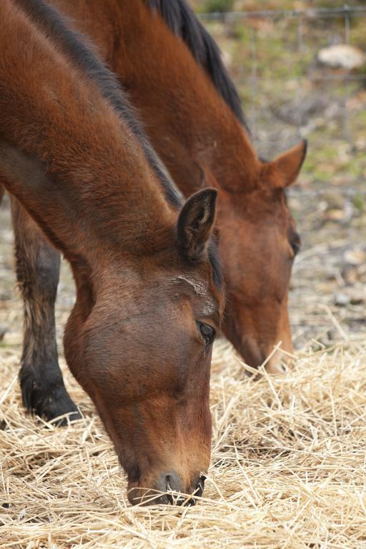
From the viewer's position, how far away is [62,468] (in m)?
7.54

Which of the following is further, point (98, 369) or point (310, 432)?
point (310, 432)

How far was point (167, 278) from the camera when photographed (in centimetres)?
610

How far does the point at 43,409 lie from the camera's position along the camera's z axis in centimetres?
911

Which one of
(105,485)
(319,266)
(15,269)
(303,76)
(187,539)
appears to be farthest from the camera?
(303,76)

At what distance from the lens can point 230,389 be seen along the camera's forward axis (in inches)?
360

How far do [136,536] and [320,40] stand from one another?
1797cm

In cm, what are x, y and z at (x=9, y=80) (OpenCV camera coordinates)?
(-62, -70, 614)

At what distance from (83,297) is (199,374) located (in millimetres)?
538

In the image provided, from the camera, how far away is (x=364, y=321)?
12.0 m

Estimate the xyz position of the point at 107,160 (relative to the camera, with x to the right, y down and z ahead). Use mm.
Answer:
(-273, -412, 6184)

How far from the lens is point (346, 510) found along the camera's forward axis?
6.06 metres

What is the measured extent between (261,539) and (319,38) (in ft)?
59.6

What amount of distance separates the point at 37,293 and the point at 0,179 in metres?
2.91

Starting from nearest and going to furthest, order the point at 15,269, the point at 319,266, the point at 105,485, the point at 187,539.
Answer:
the point at 187,539, the point at 105,485, the point at 15,269, the point at 319,266

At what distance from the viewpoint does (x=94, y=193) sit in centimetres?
616

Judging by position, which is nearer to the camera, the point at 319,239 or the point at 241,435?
the point at 241,435

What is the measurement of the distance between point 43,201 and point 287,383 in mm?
2898

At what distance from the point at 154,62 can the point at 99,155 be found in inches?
138

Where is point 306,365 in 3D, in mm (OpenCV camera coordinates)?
(697, 515, 9664)

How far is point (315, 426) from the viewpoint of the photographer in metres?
8.20

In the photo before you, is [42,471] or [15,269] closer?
[42,471]

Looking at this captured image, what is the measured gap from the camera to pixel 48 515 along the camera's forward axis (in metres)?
6.40
